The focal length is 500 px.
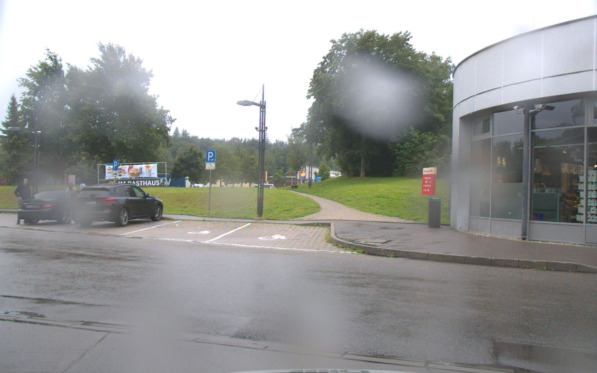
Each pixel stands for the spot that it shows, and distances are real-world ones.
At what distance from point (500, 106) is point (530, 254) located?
19.7ft

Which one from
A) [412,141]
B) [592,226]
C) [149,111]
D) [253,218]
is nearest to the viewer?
[592,226]

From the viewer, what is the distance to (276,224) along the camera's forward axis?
19.9 m

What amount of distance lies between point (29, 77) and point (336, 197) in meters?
41.2

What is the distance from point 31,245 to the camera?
68.8 feet

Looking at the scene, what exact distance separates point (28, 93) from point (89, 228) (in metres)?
41.9

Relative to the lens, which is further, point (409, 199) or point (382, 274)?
point (409, 199)

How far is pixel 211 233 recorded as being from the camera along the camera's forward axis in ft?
56.5

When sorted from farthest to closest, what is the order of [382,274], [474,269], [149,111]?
1. [149,111]
2. [474,269]
3. [382,274]

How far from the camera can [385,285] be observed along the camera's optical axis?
25.6 ft

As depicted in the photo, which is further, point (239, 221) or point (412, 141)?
point (412, 141)

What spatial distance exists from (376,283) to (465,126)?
10527mm

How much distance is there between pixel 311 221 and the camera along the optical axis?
1992cm

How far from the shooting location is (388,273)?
8.97 metres

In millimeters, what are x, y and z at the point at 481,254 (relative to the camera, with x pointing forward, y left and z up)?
(10545, -3736, -1419)

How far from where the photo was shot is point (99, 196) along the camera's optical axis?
19444mm

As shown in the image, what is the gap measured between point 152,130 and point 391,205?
32.6 metres

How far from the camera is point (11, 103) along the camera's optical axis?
46.6 metres

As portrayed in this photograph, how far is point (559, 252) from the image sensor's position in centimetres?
1071

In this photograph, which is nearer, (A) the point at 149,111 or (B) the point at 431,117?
(B) the point at 431,117

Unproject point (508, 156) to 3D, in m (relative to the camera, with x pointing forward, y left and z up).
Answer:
(21.91, -8.95, 1.12)

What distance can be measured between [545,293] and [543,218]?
24.2ft

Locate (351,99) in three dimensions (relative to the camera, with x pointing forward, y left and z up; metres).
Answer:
(41.89, -4.05, 6.70)
